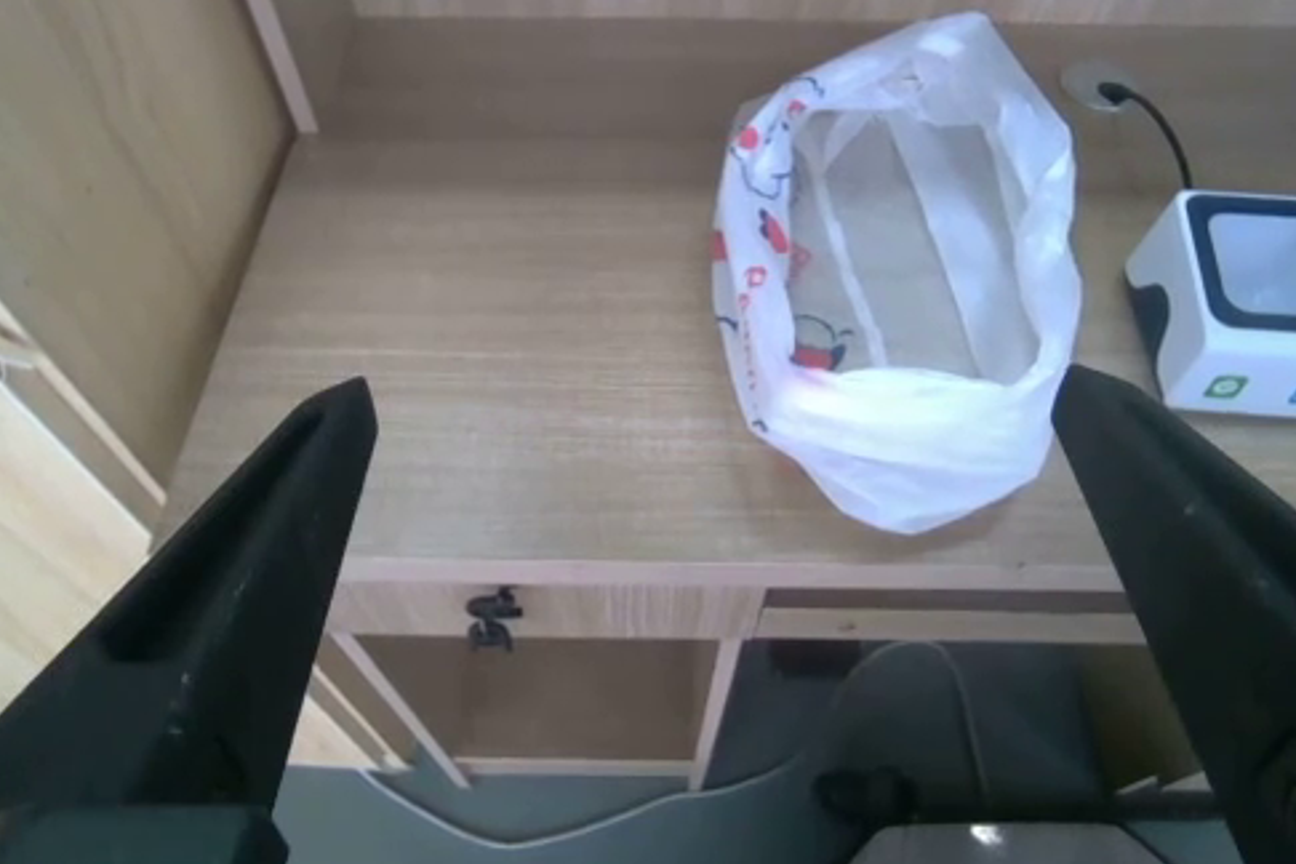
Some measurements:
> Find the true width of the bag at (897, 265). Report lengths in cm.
Close to 19.0 cm.
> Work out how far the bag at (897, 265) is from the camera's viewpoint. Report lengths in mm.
533 mm, roughly.
